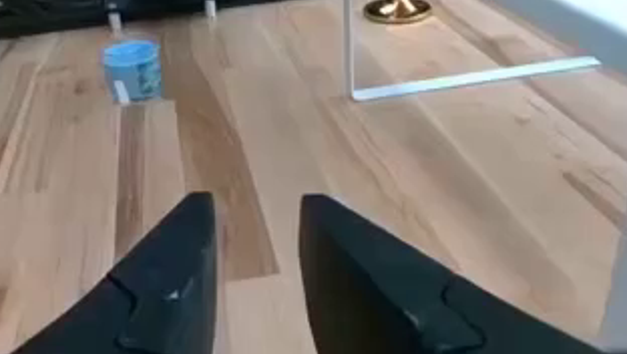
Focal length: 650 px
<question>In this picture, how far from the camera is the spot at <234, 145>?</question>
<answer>approximately 18.3 inches</answer>
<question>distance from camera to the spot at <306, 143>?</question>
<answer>approximately 18.3 inches</answer>
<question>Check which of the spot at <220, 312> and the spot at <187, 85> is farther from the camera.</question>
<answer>the spot at <187, 85></answer>
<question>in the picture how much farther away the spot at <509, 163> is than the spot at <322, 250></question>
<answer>approximately 13.5 inches</answer>
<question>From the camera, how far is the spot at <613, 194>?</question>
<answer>approximately 16.0 inches</answer>
